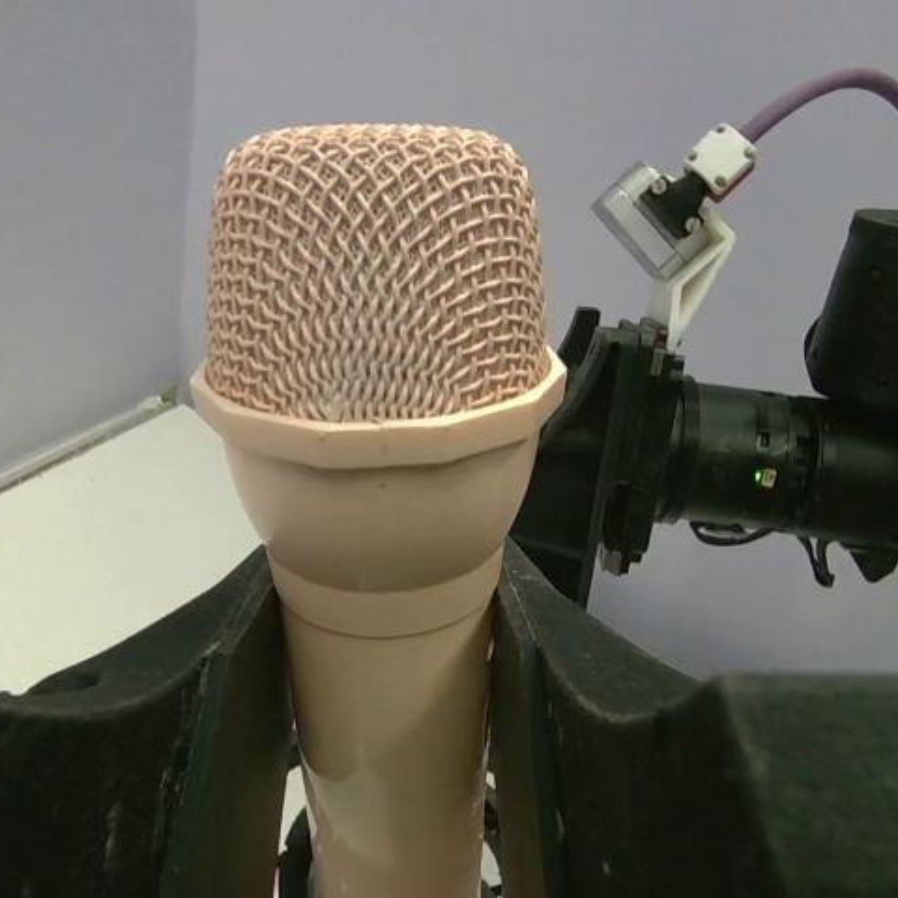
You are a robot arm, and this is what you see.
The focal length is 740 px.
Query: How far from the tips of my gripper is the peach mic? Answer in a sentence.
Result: The separation between the fingertips and the peach mic measures 70 mm.
